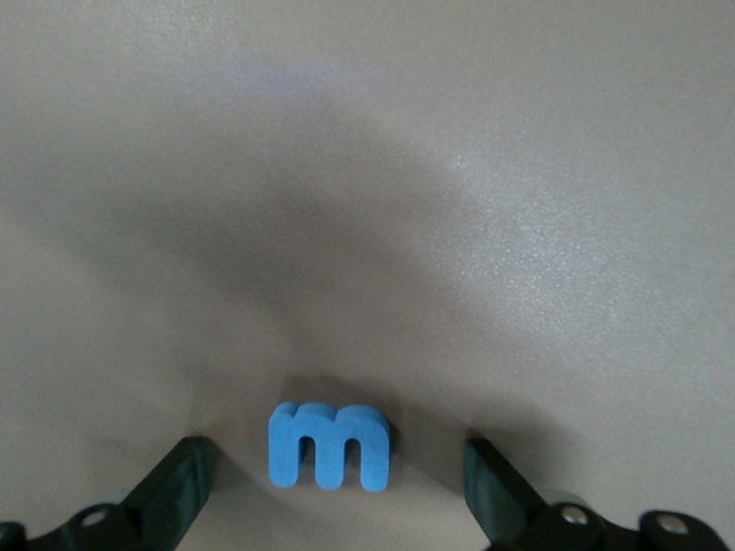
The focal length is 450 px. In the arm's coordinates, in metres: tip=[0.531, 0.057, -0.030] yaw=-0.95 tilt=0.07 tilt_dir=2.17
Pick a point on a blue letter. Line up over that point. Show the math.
Blue letter: at (330, 427)
Spot straight below the gripper: (340, 438)
Gap right in the picture ~ 0.001 m
Gap up in the picture ~ 0.020 m
Picture right, in the arm's axes = (cos(yaw), sin(yaw)) = (cos(-0.95), sin(-0.95)) = (0.582, -0.813)
Picture up, in the arm's axes = (-sin(yaw), cos(yaw)) = (0.813, 0.582)
Move = gap right * picture right + gap up * picture up = 0.001 * (0.582, -0.813) + 0.020 * (0.813, 0.582) = (0.017, 0.011) m
New position = tip + move = (0.531, 0.057) + (0.017, 0.011) = (0.548, 0.068) m
Length of the move = sqrt(0.017**2 + 0.011**2) = 0.02025 m
Already lined up (within 0.02 m)? 0.02025 >= 0.02, so no
